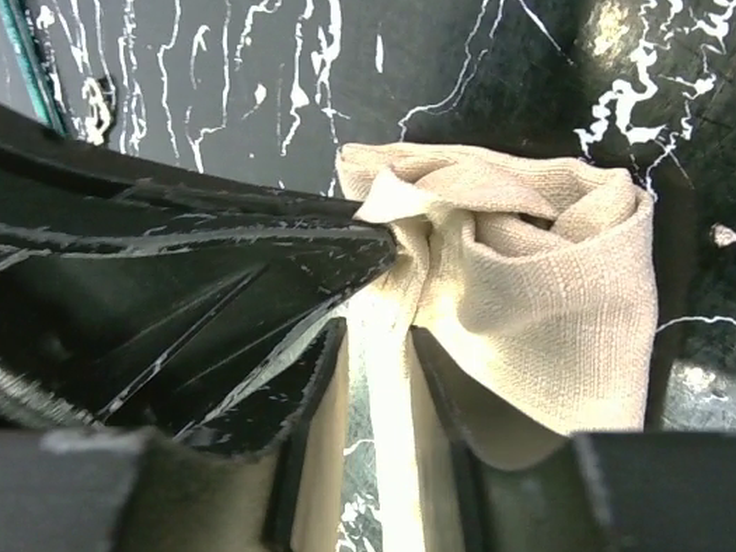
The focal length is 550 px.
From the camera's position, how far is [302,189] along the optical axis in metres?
0.203

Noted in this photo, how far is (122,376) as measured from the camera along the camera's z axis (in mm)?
119

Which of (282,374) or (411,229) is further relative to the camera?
(411,229)

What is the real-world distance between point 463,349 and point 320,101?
0.316ft

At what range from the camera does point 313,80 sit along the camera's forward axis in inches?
7.11

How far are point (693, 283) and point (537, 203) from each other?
0.040 meters

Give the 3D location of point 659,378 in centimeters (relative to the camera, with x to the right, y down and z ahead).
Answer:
(7.4, 2.6, 13.7)

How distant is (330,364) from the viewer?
0.386 ft

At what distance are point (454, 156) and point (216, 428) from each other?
3.79 inches

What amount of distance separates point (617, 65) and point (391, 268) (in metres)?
0.072

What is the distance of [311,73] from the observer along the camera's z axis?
18.0 cm

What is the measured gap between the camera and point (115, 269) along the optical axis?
0.111 m

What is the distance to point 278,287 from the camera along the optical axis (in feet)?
0.434

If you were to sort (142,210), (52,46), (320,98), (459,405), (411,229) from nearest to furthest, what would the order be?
(459,405) < (142,210) < (411,229) < (320,98) < (52,46)

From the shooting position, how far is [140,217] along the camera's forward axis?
0.109 meters

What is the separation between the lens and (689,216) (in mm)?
119

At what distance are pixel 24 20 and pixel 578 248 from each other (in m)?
0.341

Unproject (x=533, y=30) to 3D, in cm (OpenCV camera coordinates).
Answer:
(3.9, -5.8, 12.7)

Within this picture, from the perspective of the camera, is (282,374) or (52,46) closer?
(282,374)

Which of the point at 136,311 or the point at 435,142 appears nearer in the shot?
the point at 136,311

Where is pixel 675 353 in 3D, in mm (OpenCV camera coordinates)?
(75, 19, 132)

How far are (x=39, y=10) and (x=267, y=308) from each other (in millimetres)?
272

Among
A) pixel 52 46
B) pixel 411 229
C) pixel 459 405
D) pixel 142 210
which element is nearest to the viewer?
pixel 459 405
